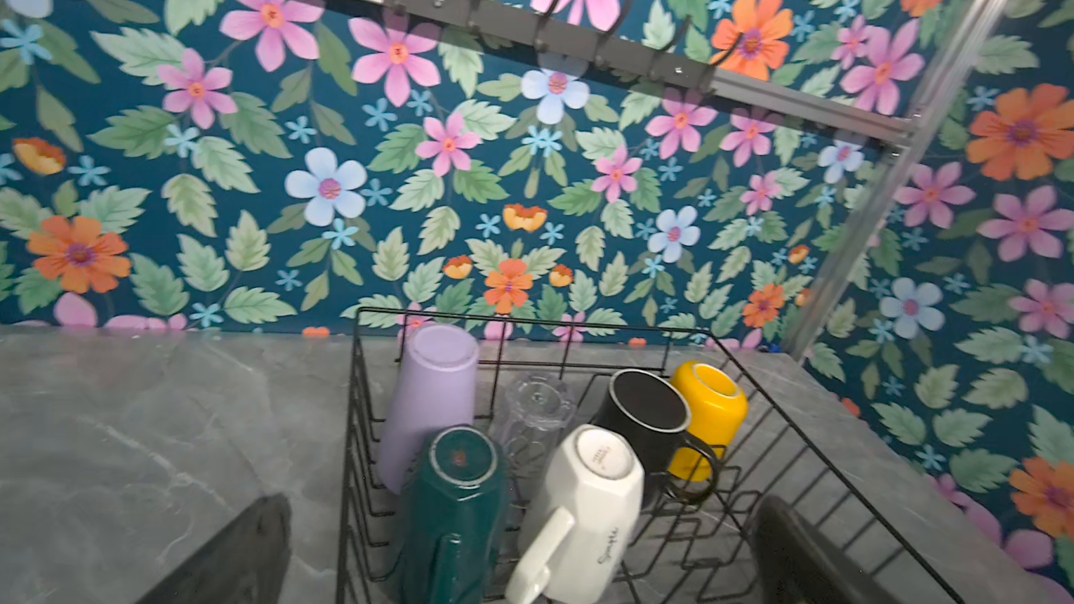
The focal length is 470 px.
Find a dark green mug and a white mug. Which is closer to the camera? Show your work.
Dark green mug: pixel (453, 500), depth ≈ 30.1 cm
White mug: pixel (588, 500), depth ≈ 33.6 cm
Compare the depths: 30.1 < 33.6
Answer: dark green mug
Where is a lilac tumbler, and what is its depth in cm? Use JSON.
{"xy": [439, 368], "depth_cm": 37.3}
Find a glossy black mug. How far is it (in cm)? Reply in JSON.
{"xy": [644, 409], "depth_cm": 43.4}
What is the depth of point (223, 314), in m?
0.584
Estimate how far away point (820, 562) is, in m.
0.072
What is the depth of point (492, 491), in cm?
31.4
